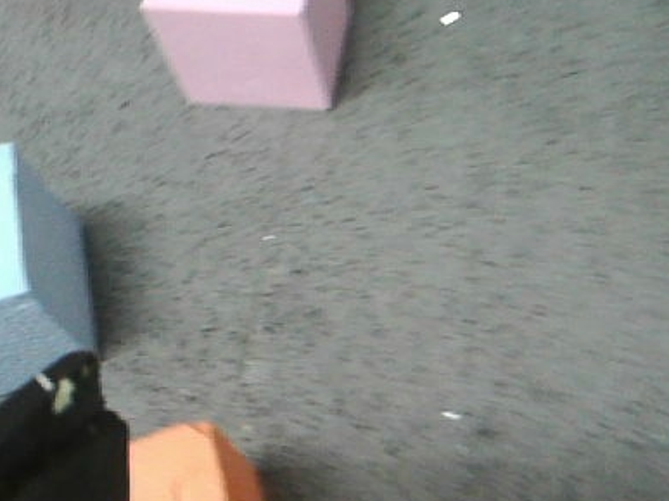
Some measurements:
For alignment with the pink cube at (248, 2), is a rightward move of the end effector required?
no
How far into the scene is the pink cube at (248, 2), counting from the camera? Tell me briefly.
About 32.1 cm from the camera.
